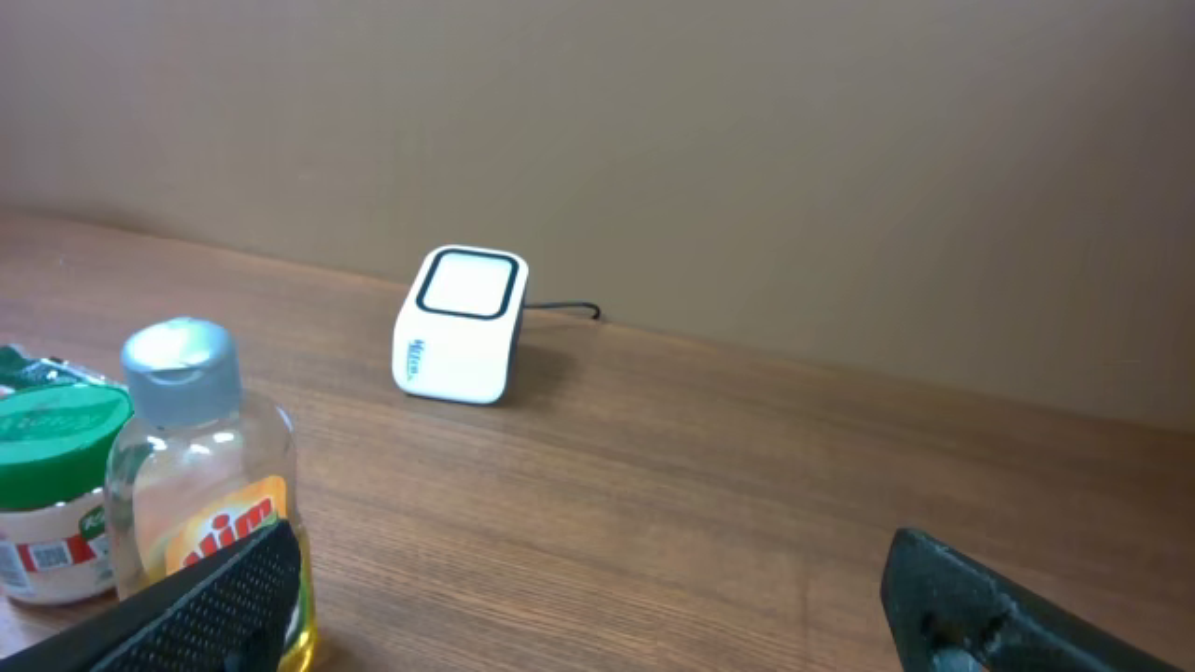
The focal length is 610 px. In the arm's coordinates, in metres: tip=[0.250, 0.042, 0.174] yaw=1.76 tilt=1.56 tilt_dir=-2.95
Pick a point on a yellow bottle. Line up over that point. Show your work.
Yellow bottle: pixel (200, 460)
Going straight down, the gripper lands: below the picture
Offset right in the picture ~ -0.122 m
Offset up in the picture ~ 0.087 m
Picture right, in the arm's axes = (cos(yaw), sin(yaw)) = (cos(1.76), sin(1.76)) = (-0.188, 0.982)
Picture up, in the arm's axes = (-sin(yaw), cos(yaw)) = (-0.982, -0.188)
Move = offset right * picture right + offset up * picture up = -0.122 * (-0.188, 0.982) + 0.087 * (-0.982, -0.188) = (-0.062, -0.136) m
Target = tip + move = (0.250, 0.042) + (-0.062, -0.136) = (0.188, -0.094) m
Distance to move = sqrt((-0.062)**2 + (-0.136)**2) = 0.149 m
Lined up to begin with (within 0.02 m)? 0.149 >= 0.02, so no
